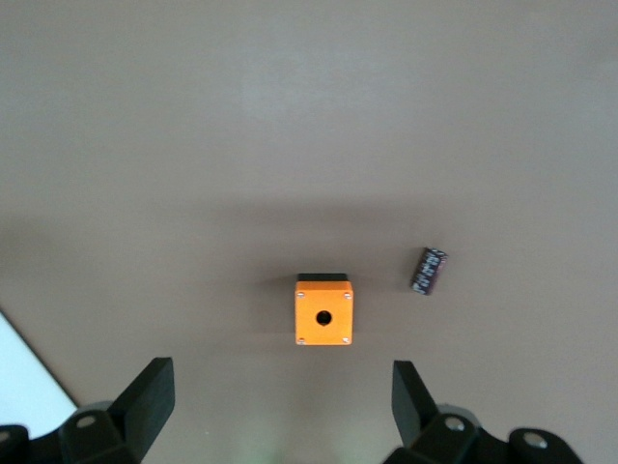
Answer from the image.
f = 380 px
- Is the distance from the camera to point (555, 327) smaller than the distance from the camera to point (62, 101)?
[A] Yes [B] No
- B
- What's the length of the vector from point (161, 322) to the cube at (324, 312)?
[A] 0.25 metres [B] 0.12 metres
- A
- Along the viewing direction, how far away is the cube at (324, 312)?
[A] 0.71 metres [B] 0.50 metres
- B
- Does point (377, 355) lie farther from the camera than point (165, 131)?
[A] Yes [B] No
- A
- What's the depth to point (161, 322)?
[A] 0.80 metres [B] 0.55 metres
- B
